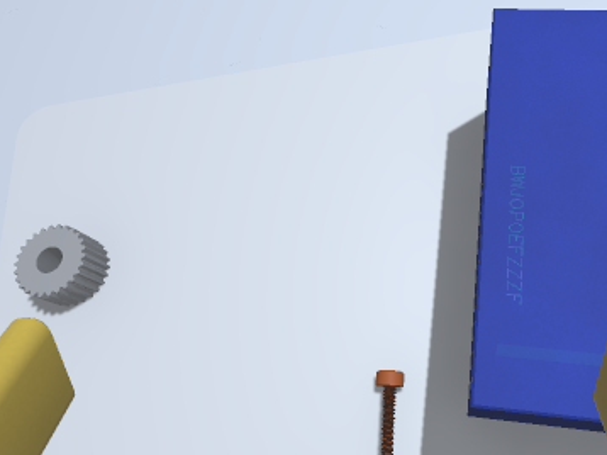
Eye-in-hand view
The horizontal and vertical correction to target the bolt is 0.4 inches right and 4.4 inches down.
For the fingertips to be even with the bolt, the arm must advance 3.4 inches.
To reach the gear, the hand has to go left.
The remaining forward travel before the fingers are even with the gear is 5.0 inches.
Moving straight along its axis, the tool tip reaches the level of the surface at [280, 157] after 7.3 inches.
